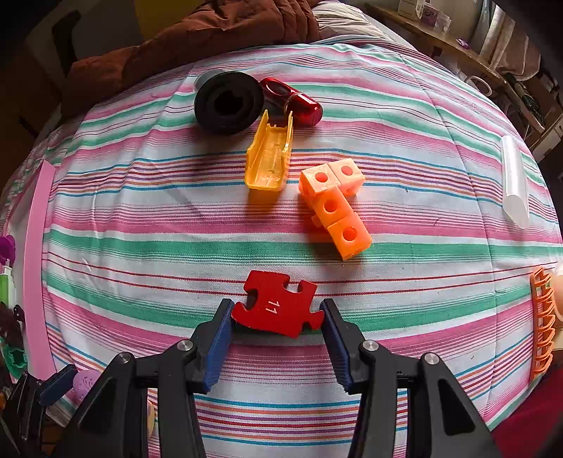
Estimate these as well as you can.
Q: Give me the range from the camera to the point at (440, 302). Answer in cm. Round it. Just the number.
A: 12
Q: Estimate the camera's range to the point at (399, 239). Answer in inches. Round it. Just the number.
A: 5
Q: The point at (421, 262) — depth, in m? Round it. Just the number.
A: 0.13
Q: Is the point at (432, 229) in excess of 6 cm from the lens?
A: Yes.
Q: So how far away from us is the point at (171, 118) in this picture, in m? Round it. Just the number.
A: 0.18
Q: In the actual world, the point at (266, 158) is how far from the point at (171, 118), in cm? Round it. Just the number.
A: 13
